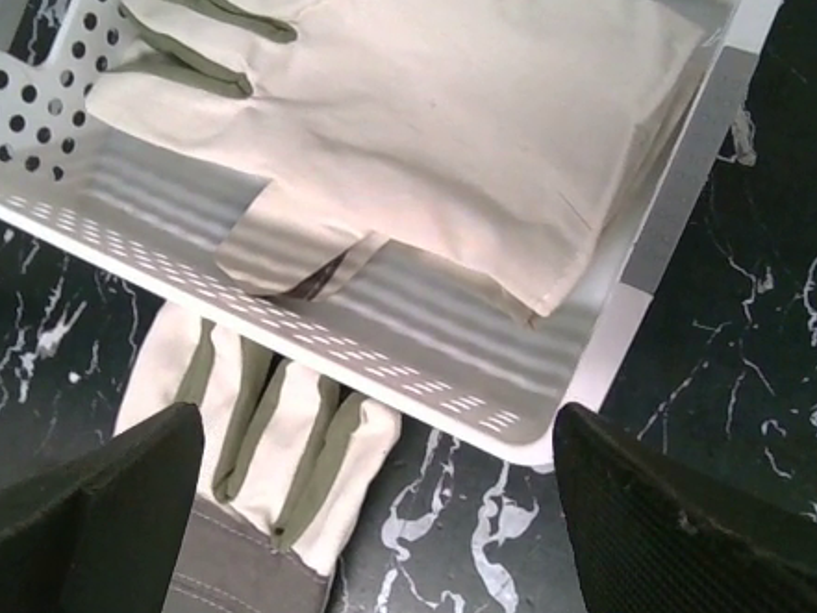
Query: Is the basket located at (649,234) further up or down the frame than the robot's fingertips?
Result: up
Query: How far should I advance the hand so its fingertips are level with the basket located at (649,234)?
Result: 82 mm
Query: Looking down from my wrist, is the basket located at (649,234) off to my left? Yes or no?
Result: no
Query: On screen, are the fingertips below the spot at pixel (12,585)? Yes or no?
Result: no
